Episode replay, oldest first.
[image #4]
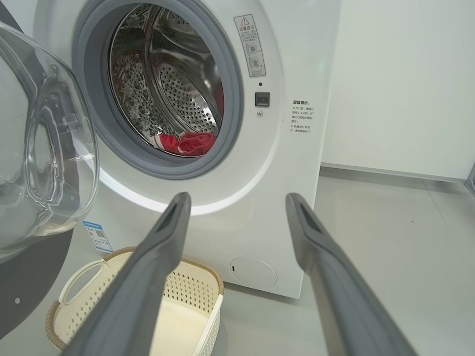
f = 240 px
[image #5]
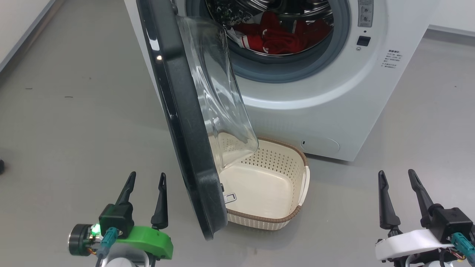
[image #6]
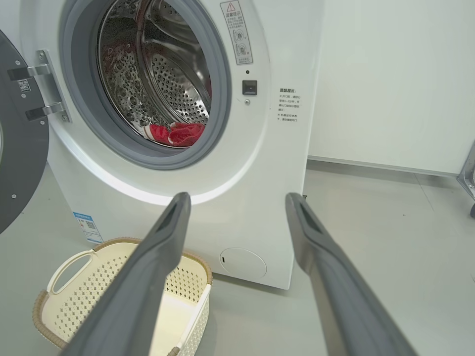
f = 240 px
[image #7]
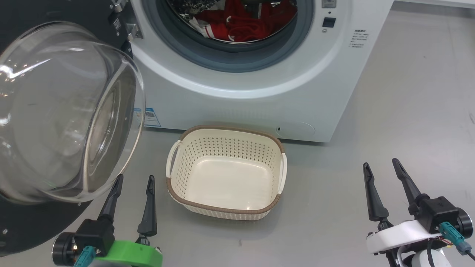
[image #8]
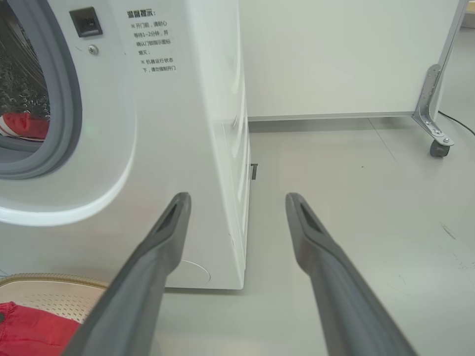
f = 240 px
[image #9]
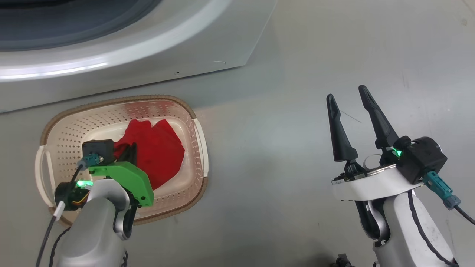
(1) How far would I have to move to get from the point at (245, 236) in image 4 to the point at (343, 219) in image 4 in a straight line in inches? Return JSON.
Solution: {"result_in": 18.6}
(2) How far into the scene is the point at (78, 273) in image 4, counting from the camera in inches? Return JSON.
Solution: {"result_in": 17.4}
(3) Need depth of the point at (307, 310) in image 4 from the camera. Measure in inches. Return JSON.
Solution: {"result_in": 21.3}
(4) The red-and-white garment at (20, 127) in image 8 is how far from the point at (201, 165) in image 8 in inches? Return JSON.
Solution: {"result_in": 11.9}
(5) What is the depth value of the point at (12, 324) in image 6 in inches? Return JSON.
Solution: {"result_in": 19.2}
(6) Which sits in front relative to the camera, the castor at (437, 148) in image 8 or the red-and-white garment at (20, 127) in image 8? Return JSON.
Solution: {"result": "red-and-white garment"}
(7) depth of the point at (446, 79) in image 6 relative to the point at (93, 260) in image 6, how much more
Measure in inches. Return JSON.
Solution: {"result_in": 9.4}
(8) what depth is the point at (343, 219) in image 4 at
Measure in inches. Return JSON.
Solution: {"result_in": 32.0}
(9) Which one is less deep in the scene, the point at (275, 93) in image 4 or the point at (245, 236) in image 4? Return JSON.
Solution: {"result": "point at (275, 93) in image 4"}
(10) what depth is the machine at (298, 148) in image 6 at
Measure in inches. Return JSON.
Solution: {"result_in": 14.1}
